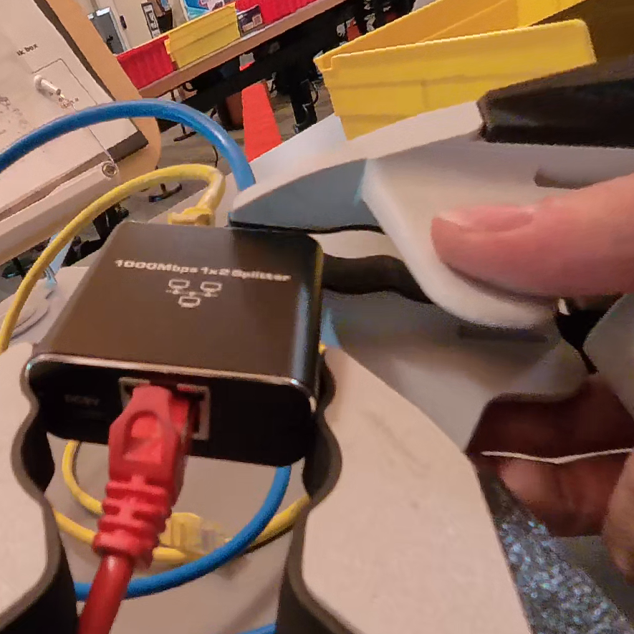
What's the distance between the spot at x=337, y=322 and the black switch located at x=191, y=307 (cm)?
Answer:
5.8
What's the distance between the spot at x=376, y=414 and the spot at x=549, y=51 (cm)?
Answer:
32.5
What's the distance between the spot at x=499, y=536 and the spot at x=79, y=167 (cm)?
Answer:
43.3
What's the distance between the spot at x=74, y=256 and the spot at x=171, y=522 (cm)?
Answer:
122.9
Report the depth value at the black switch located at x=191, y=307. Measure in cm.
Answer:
11.6
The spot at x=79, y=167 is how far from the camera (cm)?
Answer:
43.4
